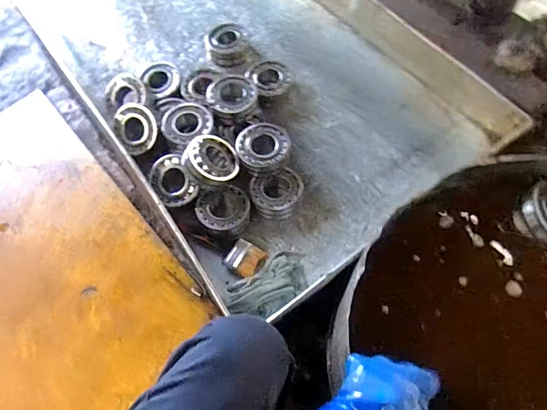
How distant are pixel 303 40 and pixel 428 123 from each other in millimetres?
404

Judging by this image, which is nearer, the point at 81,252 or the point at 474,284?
the point at 474,284

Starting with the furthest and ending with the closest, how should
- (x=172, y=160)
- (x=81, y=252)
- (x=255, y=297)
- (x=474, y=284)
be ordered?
(x=81, y=252) > (x=172, y=160) > (x=255, y=297) > (x=474, y=284)

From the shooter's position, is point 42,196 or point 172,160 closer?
point 172,160

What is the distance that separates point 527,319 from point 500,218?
0.523 feet

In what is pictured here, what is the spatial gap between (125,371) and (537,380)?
735mm

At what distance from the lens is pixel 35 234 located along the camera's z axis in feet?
3.151

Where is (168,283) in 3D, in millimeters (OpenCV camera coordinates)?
(-247, 185, 905)

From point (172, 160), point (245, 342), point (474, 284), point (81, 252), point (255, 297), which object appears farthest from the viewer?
point (81, 252)

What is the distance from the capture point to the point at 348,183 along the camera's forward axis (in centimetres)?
90.5

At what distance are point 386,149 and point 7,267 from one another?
962 mm

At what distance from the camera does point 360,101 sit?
1.004m

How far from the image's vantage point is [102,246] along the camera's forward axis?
950 mm

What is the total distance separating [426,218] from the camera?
637 millimetres

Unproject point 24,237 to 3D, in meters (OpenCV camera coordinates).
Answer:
(-0.639, 0.083, 0.964)

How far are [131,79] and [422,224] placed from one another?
71.9 centimetres

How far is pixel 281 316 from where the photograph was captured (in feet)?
2.174

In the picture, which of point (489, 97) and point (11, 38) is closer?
point (489, 97)

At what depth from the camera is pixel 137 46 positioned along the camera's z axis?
3.562 feet

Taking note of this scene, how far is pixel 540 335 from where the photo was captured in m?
0.564

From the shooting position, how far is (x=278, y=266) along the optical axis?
801 mm

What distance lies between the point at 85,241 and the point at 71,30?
1.872 ft

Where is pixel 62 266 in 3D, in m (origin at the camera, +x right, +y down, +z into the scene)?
(-0.526, 0.153, 0.939)
